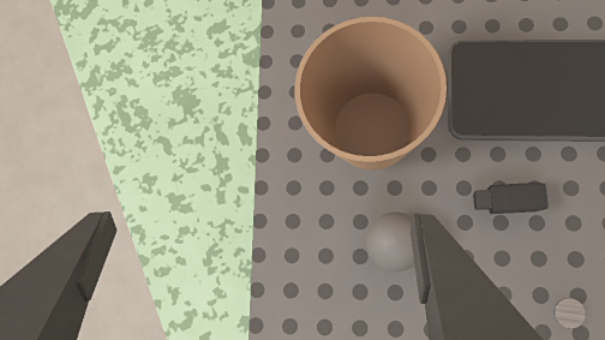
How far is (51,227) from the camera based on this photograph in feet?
4.52

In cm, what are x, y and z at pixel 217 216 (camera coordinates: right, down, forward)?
(-6.2, 3.4, 41.5)

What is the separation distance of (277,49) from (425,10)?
0.12 m

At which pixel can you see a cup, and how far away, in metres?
(370, 90), 0.406 metres

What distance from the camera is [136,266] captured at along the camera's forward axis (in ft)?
4.37

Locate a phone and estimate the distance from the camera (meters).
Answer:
(561, 90), 0.387 meters

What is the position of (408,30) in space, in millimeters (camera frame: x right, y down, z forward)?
(61, -80, 318)

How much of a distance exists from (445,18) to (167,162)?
0.24m

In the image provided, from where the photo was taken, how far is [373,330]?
384 mm

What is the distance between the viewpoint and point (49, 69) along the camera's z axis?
1456 millimetres

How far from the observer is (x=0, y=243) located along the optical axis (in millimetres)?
1388

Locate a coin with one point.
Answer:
[569, 312]

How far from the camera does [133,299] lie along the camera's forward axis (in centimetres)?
131.7

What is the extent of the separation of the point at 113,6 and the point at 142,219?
176 mm

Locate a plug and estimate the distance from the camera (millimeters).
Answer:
(511, 198), 371 millimeters

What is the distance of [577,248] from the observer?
1.229 ft

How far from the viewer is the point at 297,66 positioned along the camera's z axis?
0.43 metres
